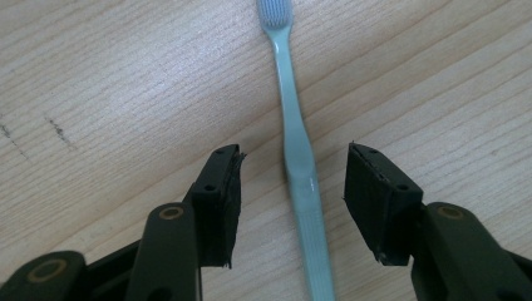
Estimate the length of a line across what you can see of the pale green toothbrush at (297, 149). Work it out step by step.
True size ≈ 1.2 cm
Edges: (283, 152), (311, 147)
Size in pixels = √((311 − 283)² + (152 − 147)²) = 28 px
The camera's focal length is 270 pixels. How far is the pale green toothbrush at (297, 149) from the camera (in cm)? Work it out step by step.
Depth = focal length × true size ÷ size in pixels = 270 × 1.2 ÷ 28 = 11.6 cm
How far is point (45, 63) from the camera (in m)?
0.110
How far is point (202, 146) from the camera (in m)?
0.119
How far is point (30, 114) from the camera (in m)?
0.116
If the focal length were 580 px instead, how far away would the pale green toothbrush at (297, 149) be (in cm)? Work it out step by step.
Depth = focal length × true size ÷ size in pixels = 580 × 1.2 ÷ 28 = 24.9 cm
